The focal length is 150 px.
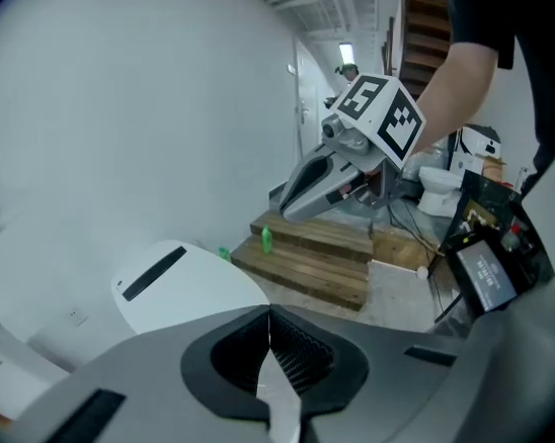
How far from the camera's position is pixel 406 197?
1.577 m

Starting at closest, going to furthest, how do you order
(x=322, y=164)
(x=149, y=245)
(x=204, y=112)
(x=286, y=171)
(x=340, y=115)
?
(x=340, y=115), (x=322, y=164), (x=149, y=245), (x=204, y=112), (x=286, y=171)

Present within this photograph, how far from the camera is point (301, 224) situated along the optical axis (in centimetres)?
137.5

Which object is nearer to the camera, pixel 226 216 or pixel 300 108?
pixel 226 216

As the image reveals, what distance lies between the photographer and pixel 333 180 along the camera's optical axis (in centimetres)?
15.7

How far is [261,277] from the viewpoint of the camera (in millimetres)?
1112

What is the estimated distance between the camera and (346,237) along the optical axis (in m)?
1.166

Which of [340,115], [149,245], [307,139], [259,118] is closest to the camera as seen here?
[340,115]

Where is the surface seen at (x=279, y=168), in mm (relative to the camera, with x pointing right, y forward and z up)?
(20, 1691, 605)

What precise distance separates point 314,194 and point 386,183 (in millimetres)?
81

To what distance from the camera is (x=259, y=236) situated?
4.644 feet

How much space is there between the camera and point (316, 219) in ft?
4.662

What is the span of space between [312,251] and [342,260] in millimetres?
244

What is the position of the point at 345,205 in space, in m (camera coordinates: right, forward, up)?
(0.684, 1.467, 0.160)

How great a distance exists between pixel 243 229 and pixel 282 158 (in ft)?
3.131

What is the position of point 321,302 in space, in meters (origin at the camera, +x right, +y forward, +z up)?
(0.291, 0.905, -0.529)

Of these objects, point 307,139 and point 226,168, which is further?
point 307,139

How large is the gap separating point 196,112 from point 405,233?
1646 mm

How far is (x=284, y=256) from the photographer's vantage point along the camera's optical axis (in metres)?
1.170

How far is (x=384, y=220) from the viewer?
3.858 feet

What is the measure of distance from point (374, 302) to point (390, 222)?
690 mm

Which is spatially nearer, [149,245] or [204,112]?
[149,245]

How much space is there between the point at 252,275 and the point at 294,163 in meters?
1.567
